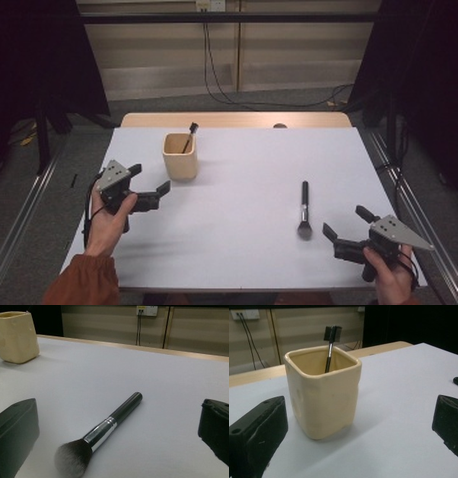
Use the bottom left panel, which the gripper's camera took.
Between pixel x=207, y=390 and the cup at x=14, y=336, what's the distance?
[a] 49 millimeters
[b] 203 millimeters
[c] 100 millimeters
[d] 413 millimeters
[d] 413 millimeters
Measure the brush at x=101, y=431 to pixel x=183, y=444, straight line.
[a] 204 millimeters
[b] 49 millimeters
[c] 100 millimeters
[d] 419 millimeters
[c] 100 millimeters
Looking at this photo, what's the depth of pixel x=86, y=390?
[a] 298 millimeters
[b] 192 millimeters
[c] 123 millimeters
[a] 298 millimeters
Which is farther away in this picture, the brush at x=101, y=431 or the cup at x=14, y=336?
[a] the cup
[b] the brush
[a] the cup
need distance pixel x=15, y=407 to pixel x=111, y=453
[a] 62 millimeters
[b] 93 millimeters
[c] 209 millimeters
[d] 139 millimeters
[d] 139 millimeters
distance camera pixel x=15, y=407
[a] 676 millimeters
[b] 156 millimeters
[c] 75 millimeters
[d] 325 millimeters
[c] 75 millimeters
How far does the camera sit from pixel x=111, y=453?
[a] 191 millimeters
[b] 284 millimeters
[a] 191 millimeters
